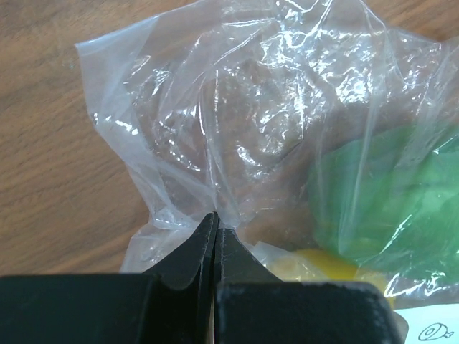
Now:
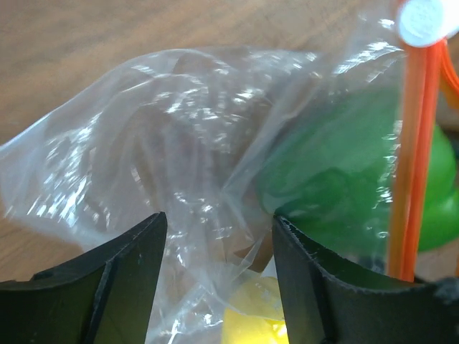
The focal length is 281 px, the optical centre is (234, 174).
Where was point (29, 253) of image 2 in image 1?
[60, 213]
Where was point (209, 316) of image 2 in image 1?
hidden
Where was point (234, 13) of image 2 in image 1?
out of view
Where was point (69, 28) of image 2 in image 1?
out of view
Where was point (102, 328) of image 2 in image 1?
on the gripper
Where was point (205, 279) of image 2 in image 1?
hidden
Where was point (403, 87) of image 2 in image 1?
out of view
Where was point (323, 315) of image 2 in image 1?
on the gripper
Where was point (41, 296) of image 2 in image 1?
on the gripper
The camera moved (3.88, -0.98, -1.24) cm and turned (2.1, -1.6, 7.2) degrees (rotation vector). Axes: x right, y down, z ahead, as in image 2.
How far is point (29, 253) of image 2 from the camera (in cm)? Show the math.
Same point in image 1: (60, 213)
Lens distortion: small
With the camera's turn undone = (60, 213) rotated by (-2.1, 1.6, -7.2) degrees = (76, 244)
Shift in x = 76 - 29 = 47 px
Pixels from centre = 76 - 234 = -158 px
Depth = (focal length * move right - pixels from centre * move ahead) / shift = (281 * 3.88 - (-158) * (-1.24)) / 47 = (1090.28 - 195.92) / 47 = 894.36 / 47 = 19.0 cm
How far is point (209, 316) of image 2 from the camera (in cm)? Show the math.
Same point in image 1: hidden, so can't triangulate
Estimated depth ≈ 18.7 cm
